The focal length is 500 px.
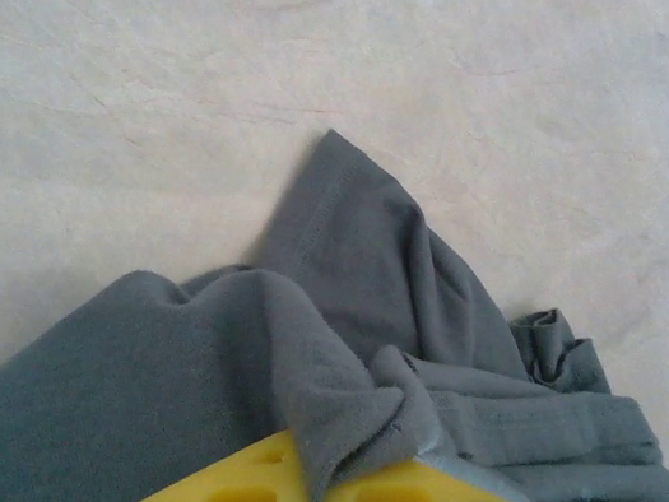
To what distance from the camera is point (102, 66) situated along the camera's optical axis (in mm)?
201

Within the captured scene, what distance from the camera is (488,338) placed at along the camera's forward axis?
0.877ft

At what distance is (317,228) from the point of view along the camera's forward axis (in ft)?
0.778

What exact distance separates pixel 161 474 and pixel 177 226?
3.91 inches

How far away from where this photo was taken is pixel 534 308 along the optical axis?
0.315m

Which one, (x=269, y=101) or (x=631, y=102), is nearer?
(x=269, y=101)

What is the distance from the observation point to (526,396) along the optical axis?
244 mm

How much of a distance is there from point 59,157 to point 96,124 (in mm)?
20

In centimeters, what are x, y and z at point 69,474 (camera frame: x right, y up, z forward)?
(-8.7, -7.3, 15.5)

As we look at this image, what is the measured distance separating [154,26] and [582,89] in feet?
0.941

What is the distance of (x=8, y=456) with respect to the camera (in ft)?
0.499

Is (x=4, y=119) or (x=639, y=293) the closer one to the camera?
(x=4, y=119)

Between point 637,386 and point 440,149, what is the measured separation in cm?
23.4

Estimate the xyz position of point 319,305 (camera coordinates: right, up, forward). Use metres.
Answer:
(-0.007, -0.025, 0.230)

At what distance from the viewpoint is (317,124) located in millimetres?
249

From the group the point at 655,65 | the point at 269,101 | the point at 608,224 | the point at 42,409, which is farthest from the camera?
the point at 655,65

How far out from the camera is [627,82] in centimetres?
38.3

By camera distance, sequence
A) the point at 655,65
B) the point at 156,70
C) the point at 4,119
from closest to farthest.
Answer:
the point at 4,119, the point at 156,70, the point at 655,65

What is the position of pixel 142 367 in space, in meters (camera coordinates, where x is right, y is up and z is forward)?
(-0.065, -0.040, 0.165)

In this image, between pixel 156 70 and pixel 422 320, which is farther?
pixel 422 320

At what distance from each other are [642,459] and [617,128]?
23.4 cm

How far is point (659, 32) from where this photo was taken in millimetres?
409

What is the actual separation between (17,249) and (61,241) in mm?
15
